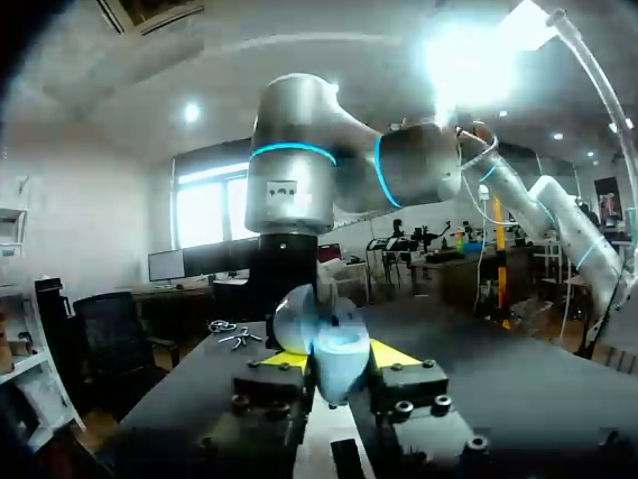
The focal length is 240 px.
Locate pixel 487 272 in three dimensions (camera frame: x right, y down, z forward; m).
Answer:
(1.299, 0.238, 1.482)

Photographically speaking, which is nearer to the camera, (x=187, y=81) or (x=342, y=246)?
(x=187, y=81)

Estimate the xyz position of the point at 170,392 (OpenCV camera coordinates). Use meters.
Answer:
(-0.261, 0.250, 0.279)

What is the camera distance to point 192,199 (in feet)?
9.327

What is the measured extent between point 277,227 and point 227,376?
31.7cm

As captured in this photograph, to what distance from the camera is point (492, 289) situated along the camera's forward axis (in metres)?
1.399

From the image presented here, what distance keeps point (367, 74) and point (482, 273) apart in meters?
2.035

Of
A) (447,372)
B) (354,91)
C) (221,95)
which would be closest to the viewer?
(447,372)

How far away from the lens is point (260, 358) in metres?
0.425

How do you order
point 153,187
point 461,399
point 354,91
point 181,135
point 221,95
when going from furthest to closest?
point 153,187 > point 181,135 > point 354,91 > point 221,95 > point 461,399

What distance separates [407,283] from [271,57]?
2.411 meters

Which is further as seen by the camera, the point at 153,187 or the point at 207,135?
the point at 153,187

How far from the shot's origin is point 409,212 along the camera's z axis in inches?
108.98

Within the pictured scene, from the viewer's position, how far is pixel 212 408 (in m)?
0.248

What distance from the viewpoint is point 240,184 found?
2873 mm

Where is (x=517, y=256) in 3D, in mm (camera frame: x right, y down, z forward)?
(1682, 118, 1484)

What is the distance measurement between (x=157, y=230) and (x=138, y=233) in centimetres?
35.8

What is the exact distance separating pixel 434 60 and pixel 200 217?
3.202 meters

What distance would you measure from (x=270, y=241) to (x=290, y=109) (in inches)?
5.39

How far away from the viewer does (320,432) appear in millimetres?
191

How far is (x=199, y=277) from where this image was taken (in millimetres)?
2411

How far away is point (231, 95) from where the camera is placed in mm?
1912

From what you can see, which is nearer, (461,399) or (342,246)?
(461,399)
